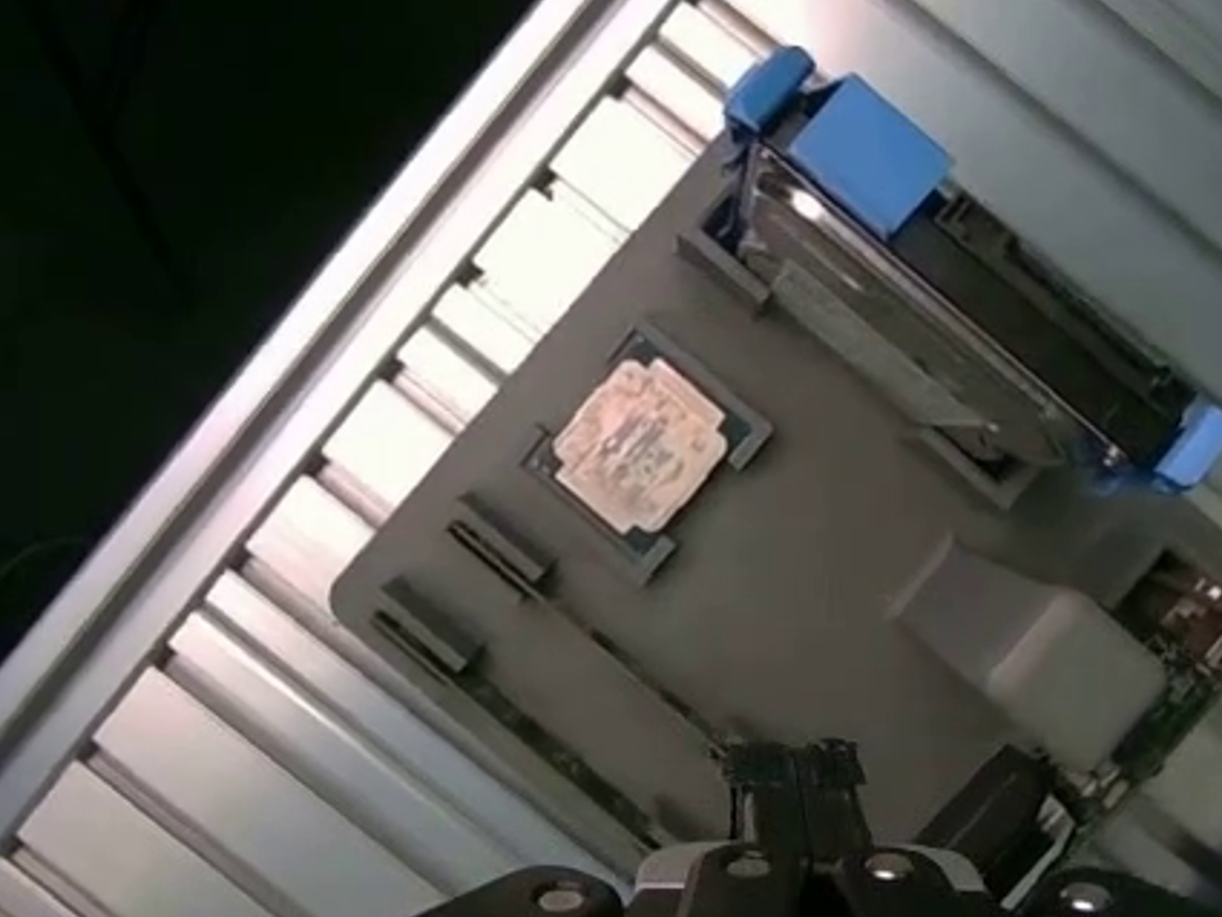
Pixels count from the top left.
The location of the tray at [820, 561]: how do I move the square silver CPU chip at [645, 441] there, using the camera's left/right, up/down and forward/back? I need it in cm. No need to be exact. 5cm to the right, 4cm down, 1cm forward.
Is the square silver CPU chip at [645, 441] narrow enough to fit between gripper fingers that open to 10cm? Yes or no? Yes.
